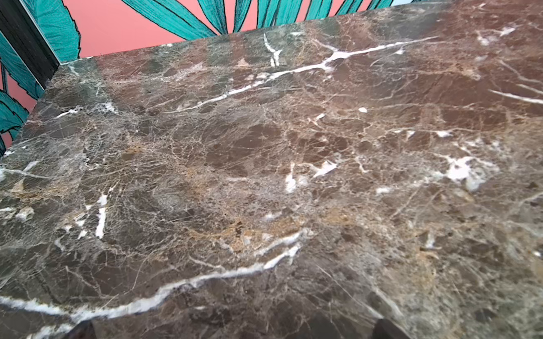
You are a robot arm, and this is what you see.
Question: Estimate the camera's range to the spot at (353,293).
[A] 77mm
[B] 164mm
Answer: [B] 164mm

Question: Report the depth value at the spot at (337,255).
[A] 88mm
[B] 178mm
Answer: [B] 178mm

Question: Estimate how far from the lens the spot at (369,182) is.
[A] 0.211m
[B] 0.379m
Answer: [A] 0.211m

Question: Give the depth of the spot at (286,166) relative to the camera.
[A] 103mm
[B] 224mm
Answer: [B] 224mm

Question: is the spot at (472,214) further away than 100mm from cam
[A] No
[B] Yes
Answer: [B] Yes

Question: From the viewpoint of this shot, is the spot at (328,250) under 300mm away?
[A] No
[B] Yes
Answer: [B] Yes

